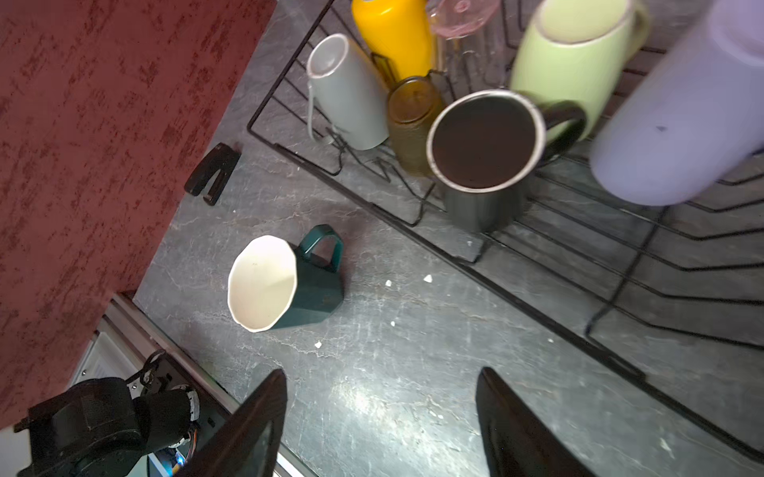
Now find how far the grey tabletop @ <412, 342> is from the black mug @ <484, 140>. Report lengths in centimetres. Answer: 20.6
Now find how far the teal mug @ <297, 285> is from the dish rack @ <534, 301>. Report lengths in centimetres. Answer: 22.7
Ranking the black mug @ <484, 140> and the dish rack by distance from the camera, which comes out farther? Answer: dish rack
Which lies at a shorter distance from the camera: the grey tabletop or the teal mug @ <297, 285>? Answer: teal mug
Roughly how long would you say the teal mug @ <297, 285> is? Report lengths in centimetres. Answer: 11.8
